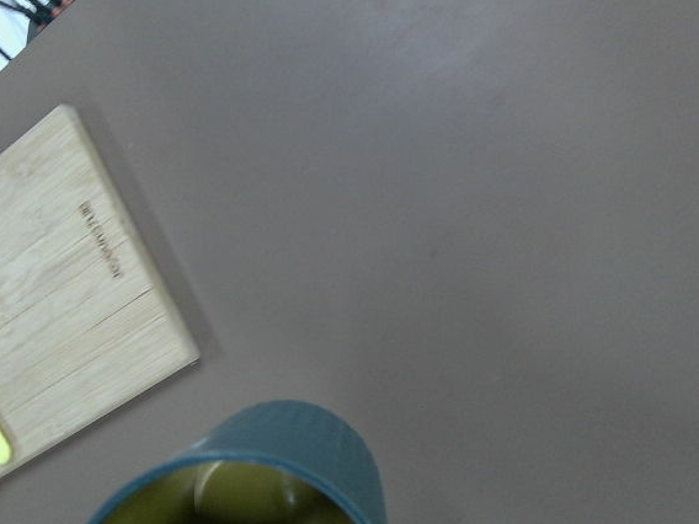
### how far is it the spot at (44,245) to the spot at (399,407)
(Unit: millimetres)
320

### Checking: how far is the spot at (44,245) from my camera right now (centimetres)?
47.1

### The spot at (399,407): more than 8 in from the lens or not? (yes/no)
Yes.

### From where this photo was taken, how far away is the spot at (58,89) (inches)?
19.2

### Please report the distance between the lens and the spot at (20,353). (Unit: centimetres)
47.9

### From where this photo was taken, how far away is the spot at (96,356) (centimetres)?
45.7

